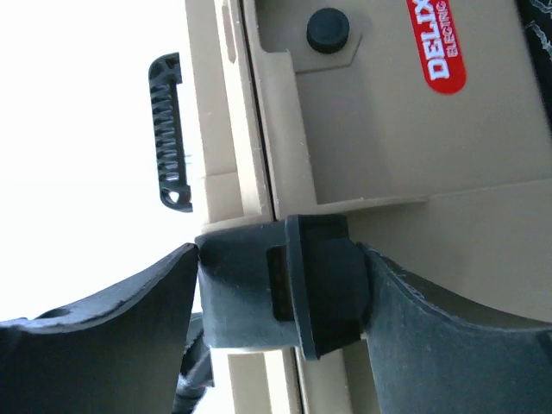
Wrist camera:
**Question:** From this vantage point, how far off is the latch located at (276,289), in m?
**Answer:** around 0.127 metres

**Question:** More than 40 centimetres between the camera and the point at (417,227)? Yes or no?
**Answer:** no

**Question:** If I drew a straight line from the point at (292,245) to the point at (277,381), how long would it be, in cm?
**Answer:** around 6.5 centimetres

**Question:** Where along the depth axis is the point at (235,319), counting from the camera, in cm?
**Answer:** around 13.3 centimetres

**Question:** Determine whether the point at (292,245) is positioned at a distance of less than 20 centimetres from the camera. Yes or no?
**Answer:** yes

